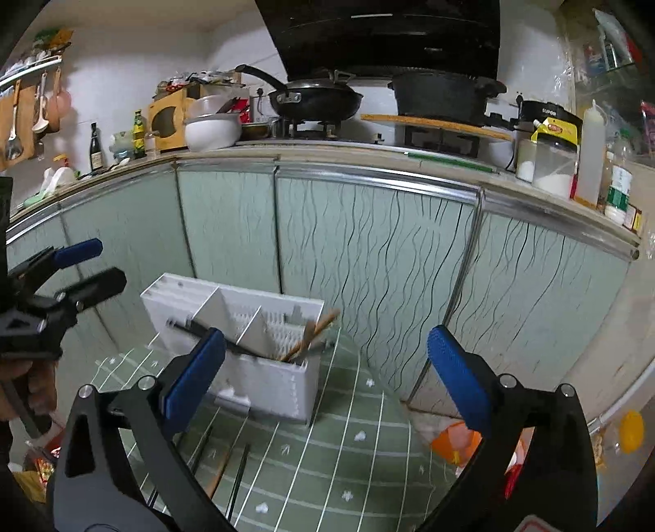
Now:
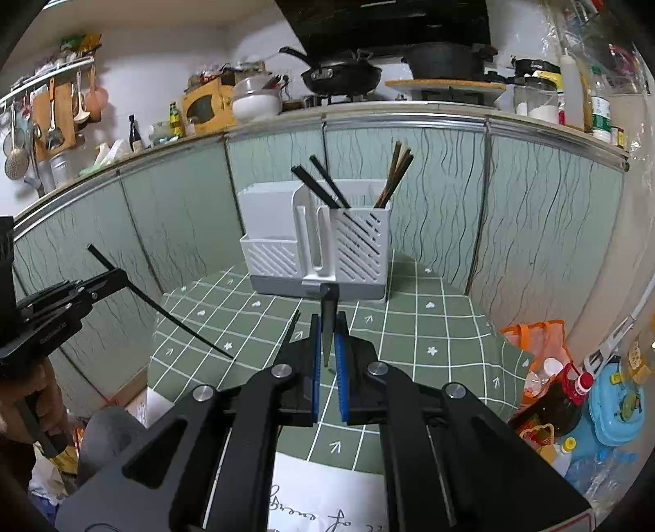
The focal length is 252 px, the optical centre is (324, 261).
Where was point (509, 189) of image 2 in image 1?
[493, 278]
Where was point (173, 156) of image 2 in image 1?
[119, 187]
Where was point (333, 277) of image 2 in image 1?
[247, 401]
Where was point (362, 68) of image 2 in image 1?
[338, 94]
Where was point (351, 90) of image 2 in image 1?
[323, 118]
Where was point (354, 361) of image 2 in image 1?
on the gripper
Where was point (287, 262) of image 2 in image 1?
hidden
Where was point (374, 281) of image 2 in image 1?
[293, 415]
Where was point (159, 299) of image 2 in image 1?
[104, 338]
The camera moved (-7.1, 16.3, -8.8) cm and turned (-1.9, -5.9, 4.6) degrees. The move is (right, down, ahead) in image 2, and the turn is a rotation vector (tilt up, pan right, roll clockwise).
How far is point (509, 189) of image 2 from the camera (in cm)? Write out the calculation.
Same point in image 1: (493, 278)
Lens distortion: too large to triangulate
Depth ≈ 46.3 cm
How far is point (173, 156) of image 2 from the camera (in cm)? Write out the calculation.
Same point in image 1: (119, 187)
Lens distortion: too large to triangulate
Depth ≈ 69.6 cm
